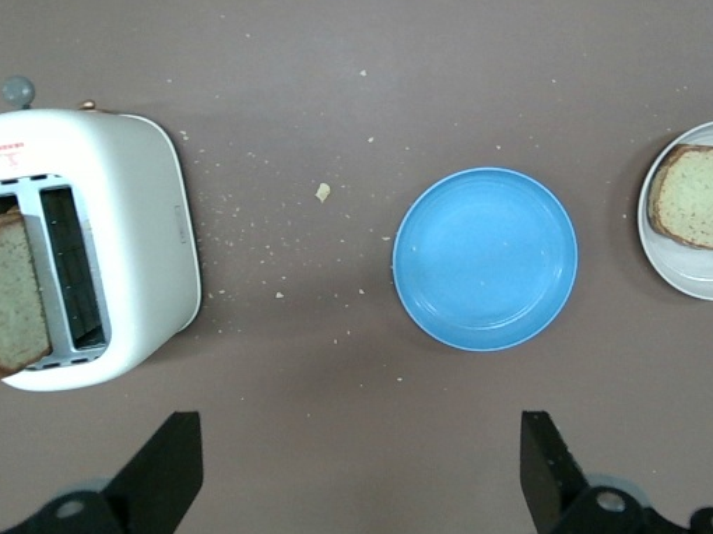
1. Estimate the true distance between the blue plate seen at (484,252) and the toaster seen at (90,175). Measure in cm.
38.5
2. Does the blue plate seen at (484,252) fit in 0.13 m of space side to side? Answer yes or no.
no
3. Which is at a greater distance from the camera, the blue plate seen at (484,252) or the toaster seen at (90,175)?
blue plate
